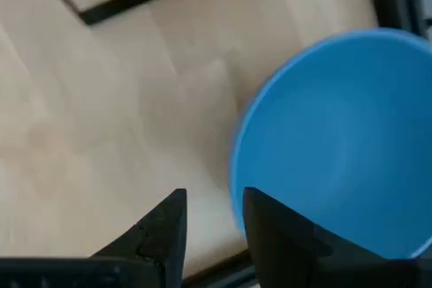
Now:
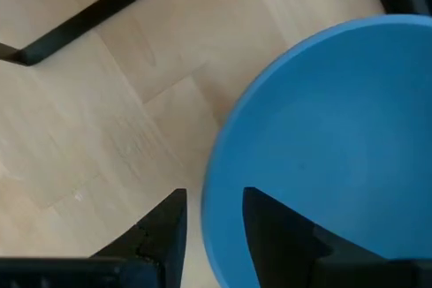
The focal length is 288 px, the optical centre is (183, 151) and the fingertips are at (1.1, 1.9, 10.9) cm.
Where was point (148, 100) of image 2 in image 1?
[183, 73]
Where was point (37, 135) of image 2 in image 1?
[82, 87]
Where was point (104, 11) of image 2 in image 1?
out of view
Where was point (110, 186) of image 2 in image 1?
[139, 142]
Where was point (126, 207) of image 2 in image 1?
[150, 162]
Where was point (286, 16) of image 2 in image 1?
[304, 19]
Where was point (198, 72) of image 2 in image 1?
[227, 57]
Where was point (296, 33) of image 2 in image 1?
[309, 34]
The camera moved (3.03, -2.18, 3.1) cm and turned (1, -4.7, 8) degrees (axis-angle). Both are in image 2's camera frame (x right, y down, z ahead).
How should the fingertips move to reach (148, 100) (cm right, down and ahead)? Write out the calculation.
In image 1: (183, 73)
Lens distortion: small
Without the rotation = (183, 73) rotated by (-1, 4.7, -8) degrees = (196, 77)
Shift in x = 196 − 148 = 48 px
Pixels from centre = 196 − 183 = 13 px
Depth = (focal length × move right − pixels from centre × move ahead) ÷ shift = (288 × 3.03 − 13 × 3.1) ÷ 48 = (872.64 − 40.3) ÷ 48 = 832.34 ÷ 48 = 17.3 cm
Right of the camera = (x − centre x) × depth ÷ focal length = (148 − 183) × 17.3 ÷ 288 = -2.1 cm
Down from the camera = (y − centre y) × depth ÷ focal length = (100 − 151) × 17.3 ÷ 288 = -3.1 cm
From the fingertips = (right, down, depth) − fingertips = (-2.1, -3.1, 17.3) − (1.1, 1.9, 10.9) = (-3.2, -5.0, 6.4) cm
Between the fingers? no
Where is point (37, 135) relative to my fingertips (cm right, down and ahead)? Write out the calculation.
In image 1: (82, 87)
Lens distortion: small
Without the rotation = (82, 87) rotated by (-1, 4.7, -8) degrees = (101, 106)
Shift in x = 101 − 37 = 64 px
Pixels from centre = 101 − 183 = -82 px
Depth = (focal length × move right − pixels from centre × move ahead) ÷ shift = (288 × 3.03 − (-82) × 3.1) ÷ 64 = (872.64 − (-254.2)) ÷ 64 = 1126.84 ÷ 64 = 17.6 cm
Right of the camera = (x − centre x) × depth ÷ focal length = (37 − 183) × 17.6 ÷ 288 = -8.9 cm
Down from the camera = (y − centre y) × depth ÷ focal length = (135 − 151) × 17.6 ÷ 288 = -1.0 cm
From the fingertips = (right, down, depth) − fingertips = (-8.9, -1.0, 17.6) − (1.1, 1.9, 10.9) = (-10.0, -2.9, 6.7) cm
Between the fingers? no
